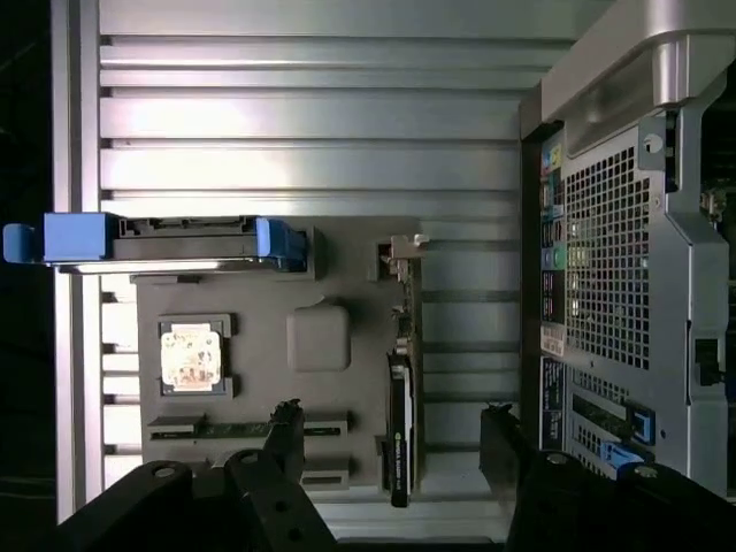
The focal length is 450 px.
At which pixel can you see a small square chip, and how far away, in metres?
(190, 355), 0.332 metres

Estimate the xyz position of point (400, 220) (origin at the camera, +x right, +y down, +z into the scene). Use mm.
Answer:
(26, -48, 352)

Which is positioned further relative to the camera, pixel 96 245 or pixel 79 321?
pixel 79 321

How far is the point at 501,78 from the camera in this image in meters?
0.352

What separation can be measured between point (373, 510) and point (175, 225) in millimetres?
277

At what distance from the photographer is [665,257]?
202 mm

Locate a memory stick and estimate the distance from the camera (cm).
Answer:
[231, 429], 33.5 cm

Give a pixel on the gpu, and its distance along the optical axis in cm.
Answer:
[401,427], 27.3 cm

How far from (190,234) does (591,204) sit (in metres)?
0.224

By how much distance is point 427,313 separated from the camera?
0.356m

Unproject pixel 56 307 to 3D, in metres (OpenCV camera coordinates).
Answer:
(-0.244, 0.021, 0.353)

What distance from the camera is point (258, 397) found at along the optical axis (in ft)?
1.145

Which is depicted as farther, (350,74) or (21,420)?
(21,420)

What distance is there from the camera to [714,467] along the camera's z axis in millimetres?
189

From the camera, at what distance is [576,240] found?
285 mm

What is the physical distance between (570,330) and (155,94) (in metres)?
0.354

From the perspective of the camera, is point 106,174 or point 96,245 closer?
point 96,245

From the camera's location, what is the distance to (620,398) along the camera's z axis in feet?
0.783

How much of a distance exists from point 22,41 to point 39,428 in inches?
40.27

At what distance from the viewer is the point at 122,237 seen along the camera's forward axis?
198 millimetres
